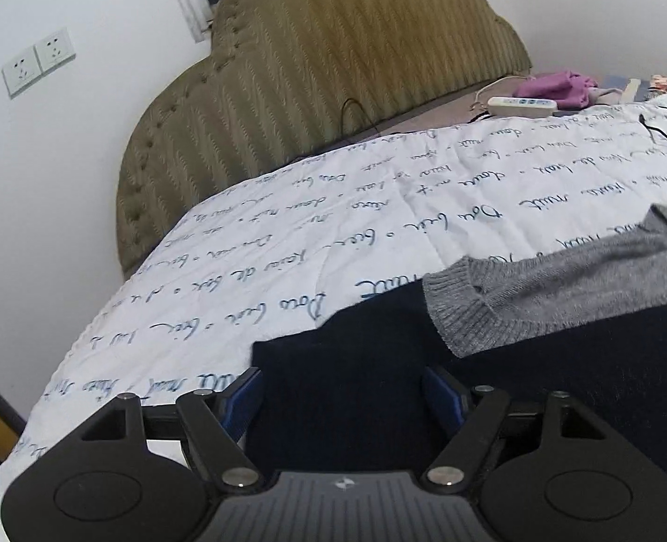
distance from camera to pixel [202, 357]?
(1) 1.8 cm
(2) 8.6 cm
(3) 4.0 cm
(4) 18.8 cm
(4) 18.8 cm
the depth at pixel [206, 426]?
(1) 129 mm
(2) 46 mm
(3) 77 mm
(3) 77 mm
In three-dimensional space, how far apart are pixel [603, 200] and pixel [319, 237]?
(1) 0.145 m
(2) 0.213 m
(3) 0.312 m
(2) 0.213 m
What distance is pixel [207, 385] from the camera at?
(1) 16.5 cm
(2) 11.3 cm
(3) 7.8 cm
(1) 16.5 cm
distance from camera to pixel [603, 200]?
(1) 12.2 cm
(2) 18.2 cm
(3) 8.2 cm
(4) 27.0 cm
(2) 18.2 cm
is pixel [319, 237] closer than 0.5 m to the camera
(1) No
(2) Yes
(2) Yes
